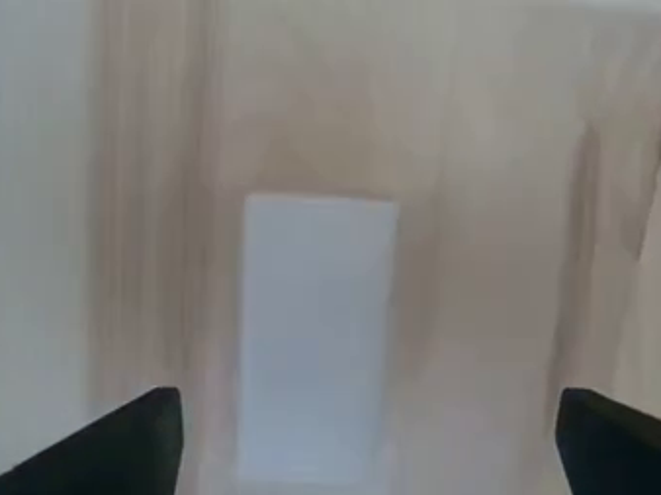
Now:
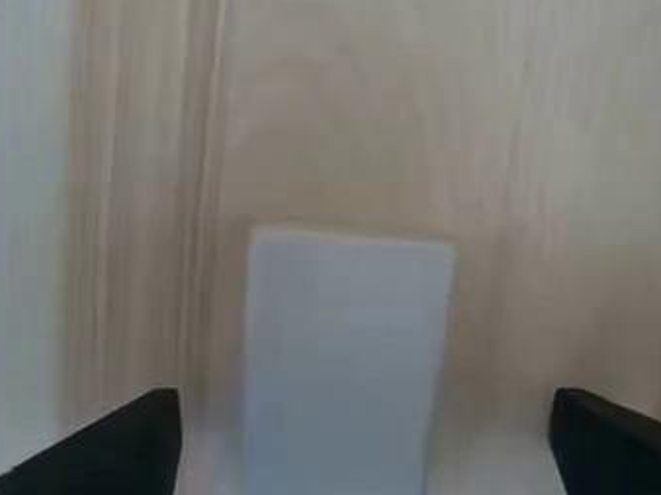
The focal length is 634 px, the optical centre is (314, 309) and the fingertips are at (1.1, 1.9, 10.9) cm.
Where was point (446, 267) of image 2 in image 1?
[392, 221]
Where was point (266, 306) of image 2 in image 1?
[258, 255]
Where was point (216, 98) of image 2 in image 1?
[211, 87]
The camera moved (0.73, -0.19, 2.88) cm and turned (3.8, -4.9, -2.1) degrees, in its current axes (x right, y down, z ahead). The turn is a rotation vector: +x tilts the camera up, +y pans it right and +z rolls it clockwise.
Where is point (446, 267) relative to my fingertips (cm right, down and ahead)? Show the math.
Same point in image 1: (392, 221)
Lens distortion: small
Corrected for the turn = (392, 221) rotated by (-3.8, 4.9, 2.1) degrees = (449, 267)
Parallax in x = 449 - 446 = 3 px, too small to triangulate
Estimated depth ≈ 10.0 cm
Right of the camera = (x - centre x) × depth / focal length = (446 - 314) × 10.0 / 634 = 2.1 cm
Down from the camera = (y - centre y) × depth / focal length = (267 - 309) × 10.0 / 634 = -0.7 cm
Offset = (right, down, depth) - fingertips = (2.1, -0.7, 10.0) - (1.1, 1.9, 10.9) = (1.0, -2.6, -0.9) cm
Would the fingertips close on that exact spot? no
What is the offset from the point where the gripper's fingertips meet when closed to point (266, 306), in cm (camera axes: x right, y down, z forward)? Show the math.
Same point in image 1: (258, 255)
Lens distortion: small
Corrected for the turn = (258, 255) rotated by (-3.8, 4.9, 2.1) degrees = (314, 296)
Parallax in x = 314 - 266 = 48 px
Pixels from centre = 314 - 314 = 0 px
Depth = (focal length × move right - pixels from centre × move ahead) / parallax = (634 × 0.73 - 0 × 2.88) / 48 = (462.82 - 0) / 48 = 462.82 / 48 = 9.6 cm
Right of the camera = (x - centre x) × depth / focal length = (266 - 314) × 9.6 / 634 = -0.7 cm
Down from the camera = (y - centre y) × depth / focal length = (306 - 309) × 9.6 / 634 = 0.0 cm
Offset = (right, down, depth) - fingertips = (-0.7, 0.0, 9.6) - (1.1, 1.9, 10.9) = (-1.8, -1.9, -1.3) cm
Would the fingertips close on that exact spot? no
